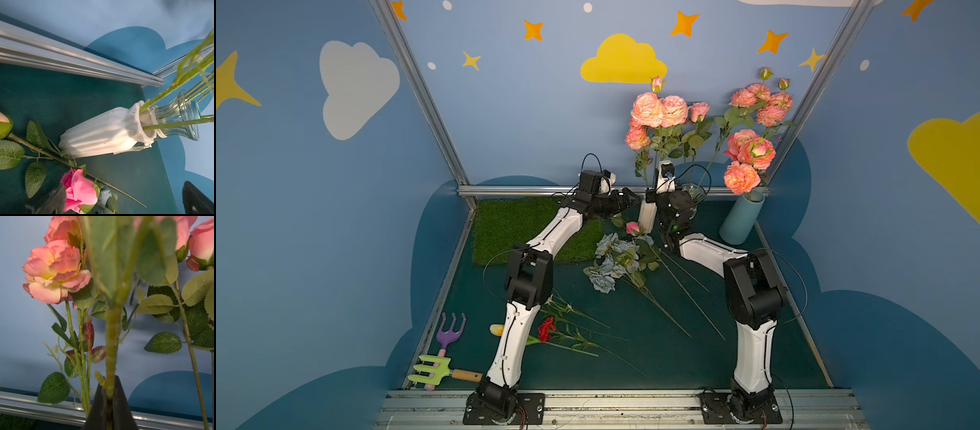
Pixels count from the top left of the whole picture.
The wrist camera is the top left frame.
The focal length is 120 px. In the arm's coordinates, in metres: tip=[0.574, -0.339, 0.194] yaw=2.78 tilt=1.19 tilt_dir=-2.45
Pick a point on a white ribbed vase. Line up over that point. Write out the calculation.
White ribbed vase: at (103, 133)
Spot straight below the gripper: (44, 181)
Gap right in the picture: about 0.022 m
Gap up in the picture: about 0.055 m
Picture right, in the arm's axes = (cos(yaw), sin(yaw)) = (cos(2.78), sin(2.78)) = (-0.935, 0.354)
Picture up, in the arm's axes = (-sin(yaw), cos(yaw)) = (-0.354, -0.935)
Move = gap right * picture right + gap up * picture up = 0.022 * (-0.935, 0.354) + 0.055 * (-0.354, -0.935) = (-0.040, -0.044) m
New position = tip + move = (0.574, -0.339) + (-0.040, -0.044) = (0.534, -0.383) m
Length of the move = sqrt((-0.040)^2 + (-0.044)^2) = 0.059 m
Already lined up (within 0.02 m)? 0.059 >= 0.02, so no
